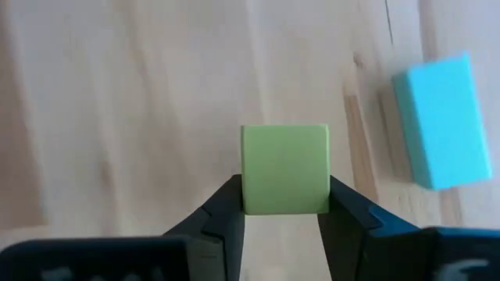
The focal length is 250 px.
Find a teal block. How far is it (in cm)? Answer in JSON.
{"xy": [442, 118], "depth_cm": 12.4}
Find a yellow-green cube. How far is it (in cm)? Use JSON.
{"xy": [284, 168], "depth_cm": 8.7}
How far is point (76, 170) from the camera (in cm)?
15.3
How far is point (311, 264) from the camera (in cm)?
15.2
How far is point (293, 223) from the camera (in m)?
0.15
